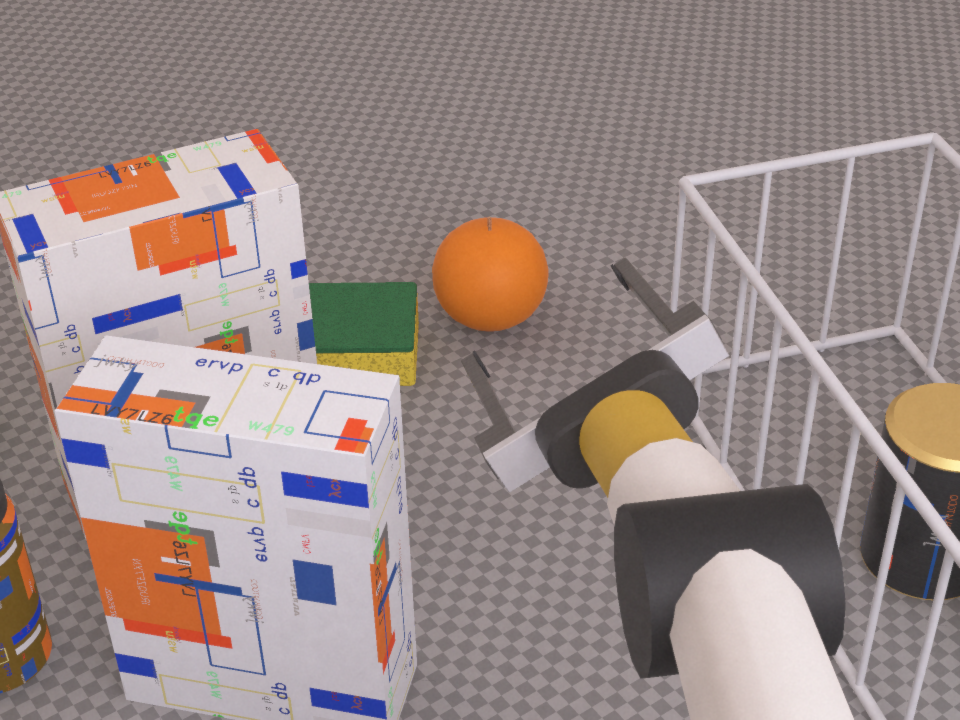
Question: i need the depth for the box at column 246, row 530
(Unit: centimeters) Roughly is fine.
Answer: Around 74 cm

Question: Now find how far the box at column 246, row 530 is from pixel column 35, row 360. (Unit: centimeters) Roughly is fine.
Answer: Around 23 cm

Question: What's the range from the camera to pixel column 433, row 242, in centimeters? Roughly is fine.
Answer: Around 119 cm

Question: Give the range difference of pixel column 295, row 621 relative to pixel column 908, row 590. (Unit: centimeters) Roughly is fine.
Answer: Around -12 cm

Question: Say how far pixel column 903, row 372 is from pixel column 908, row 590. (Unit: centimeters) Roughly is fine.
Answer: Around 21 cm

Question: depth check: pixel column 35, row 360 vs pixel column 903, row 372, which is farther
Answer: Pixel column 903, row 372

